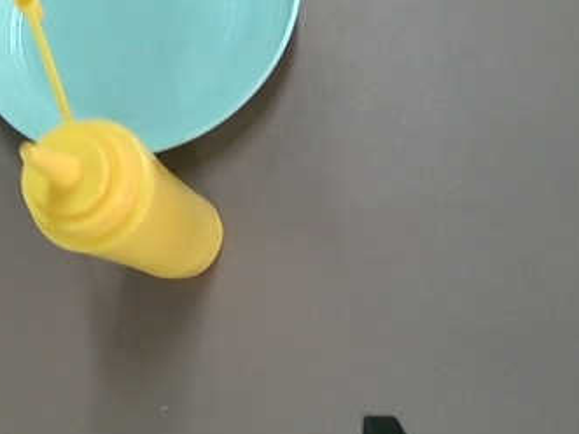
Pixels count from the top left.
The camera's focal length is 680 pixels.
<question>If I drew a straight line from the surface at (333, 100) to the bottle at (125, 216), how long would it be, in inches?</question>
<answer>7.0 in</answer>
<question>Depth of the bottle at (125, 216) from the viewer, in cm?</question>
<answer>22.8 cm</answer>
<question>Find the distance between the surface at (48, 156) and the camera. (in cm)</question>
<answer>21.4 cm</answer>
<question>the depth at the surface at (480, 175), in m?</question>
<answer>0.360 m</answer>
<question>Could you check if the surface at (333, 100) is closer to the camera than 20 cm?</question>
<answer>No</answer>
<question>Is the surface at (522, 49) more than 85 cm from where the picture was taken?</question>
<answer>No</answer>
